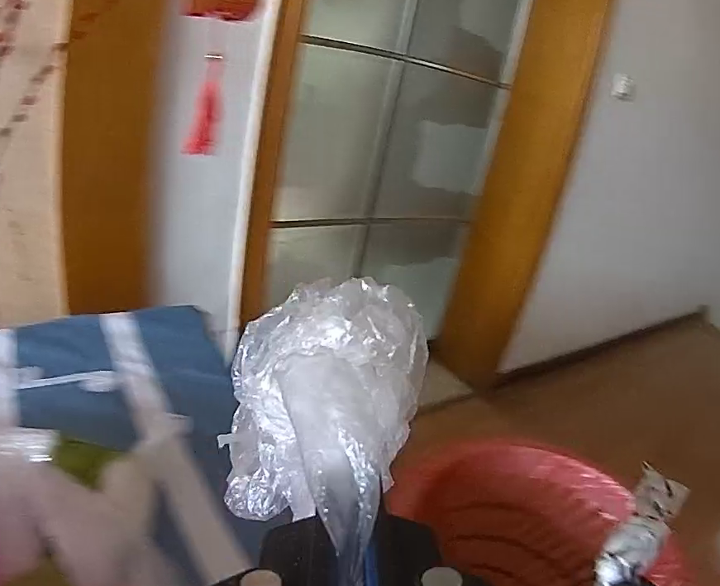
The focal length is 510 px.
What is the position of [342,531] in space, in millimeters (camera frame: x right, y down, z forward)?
(-3, 50, 98)

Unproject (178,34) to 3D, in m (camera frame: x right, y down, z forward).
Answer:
(-0.297, -0.443, 0.738)

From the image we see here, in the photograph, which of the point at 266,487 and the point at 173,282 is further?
the point at 173,282

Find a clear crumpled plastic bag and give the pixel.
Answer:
(331, 391)

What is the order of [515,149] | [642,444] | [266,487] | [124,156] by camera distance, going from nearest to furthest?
[266,487] < [124,156] < [515,149] < [642,444]

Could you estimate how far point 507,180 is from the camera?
1.623 m

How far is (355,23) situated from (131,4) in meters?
0.693

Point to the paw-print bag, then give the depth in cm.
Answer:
(641,531), 20.2 cm

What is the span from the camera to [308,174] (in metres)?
1.360

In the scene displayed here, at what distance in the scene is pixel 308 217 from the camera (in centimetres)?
142.7

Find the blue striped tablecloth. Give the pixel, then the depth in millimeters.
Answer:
(154, 349), 461 millimeters

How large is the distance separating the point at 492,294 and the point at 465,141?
1.731 ft

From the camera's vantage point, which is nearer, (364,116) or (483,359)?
(364,116)

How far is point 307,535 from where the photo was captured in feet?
0.287

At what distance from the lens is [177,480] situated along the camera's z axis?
12.90 inches

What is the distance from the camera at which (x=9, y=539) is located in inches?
8.76

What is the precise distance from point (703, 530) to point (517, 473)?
1.564 metres

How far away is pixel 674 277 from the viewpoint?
255.3 cm

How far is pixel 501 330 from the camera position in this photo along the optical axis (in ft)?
5.618

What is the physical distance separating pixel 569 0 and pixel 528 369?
1.411 m
